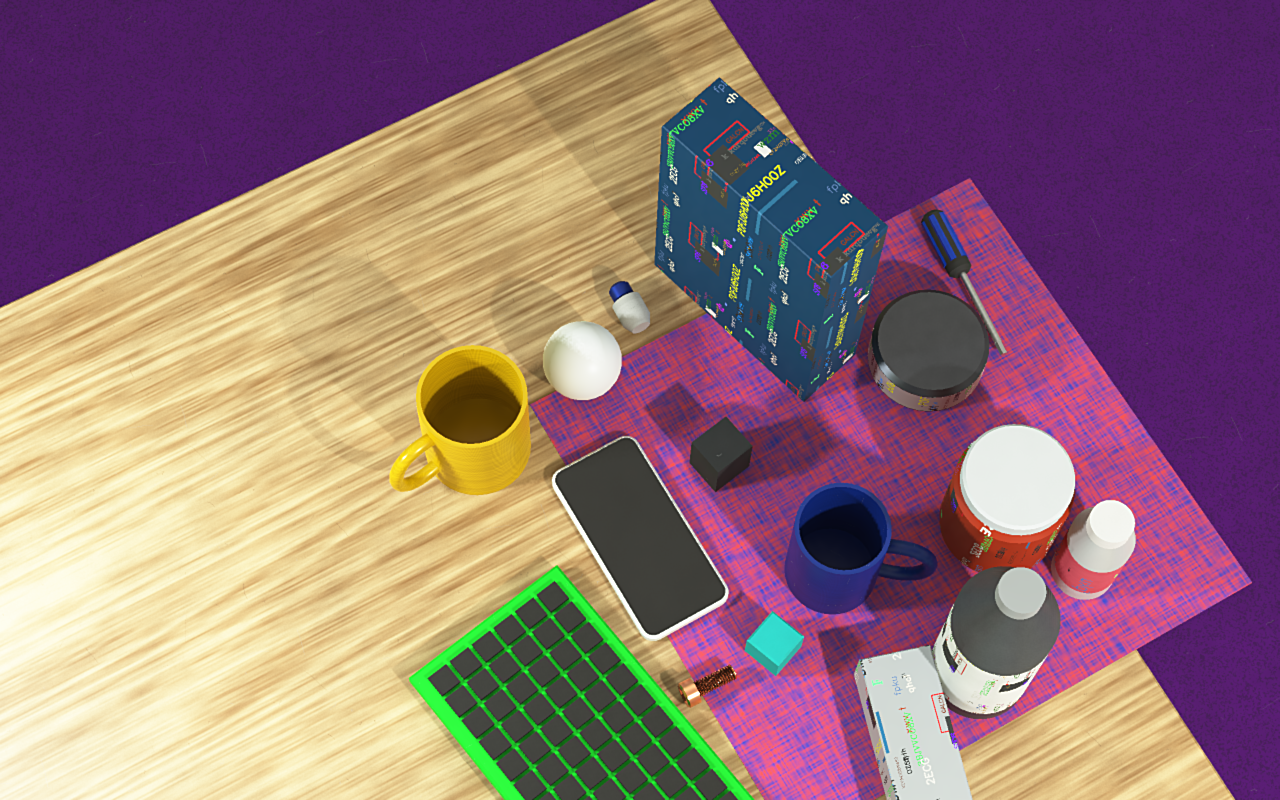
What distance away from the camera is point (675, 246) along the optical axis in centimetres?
166.6

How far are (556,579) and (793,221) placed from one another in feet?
1.014

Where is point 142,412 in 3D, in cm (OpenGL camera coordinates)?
(-35.9, -0.9, -167.5)

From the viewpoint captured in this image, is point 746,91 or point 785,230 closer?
point 785,230

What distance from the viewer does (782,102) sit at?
2712mm

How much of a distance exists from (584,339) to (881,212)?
1.080m

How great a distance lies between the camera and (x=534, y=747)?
1568 mm

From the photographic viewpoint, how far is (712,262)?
163.2 centimetres

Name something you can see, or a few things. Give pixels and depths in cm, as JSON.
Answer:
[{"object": "bottle", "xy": [1094, 550], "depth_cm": 155.9}, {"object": "bolt", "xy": [705, 685], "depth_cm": 159.0}]

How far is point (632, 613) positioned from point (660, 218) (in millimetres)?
281

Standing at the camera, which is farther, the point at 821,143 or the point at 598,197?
the point at 821,143

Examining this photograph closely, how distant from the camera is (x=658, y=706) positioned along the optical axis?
1.581 meters

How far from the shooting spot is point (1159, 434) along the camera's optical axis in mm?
2560

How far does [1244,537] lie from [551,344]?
1141 mm

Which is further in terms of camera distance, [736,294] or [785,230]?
[736,294]

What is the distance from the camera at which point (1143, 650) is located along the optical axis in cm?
246.5

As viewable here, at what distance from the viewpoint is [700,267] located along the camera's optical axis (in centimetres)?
165.7

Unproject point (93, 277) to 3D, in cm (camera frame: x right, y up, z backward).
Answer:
(-40.4, 9.1, -171.5)
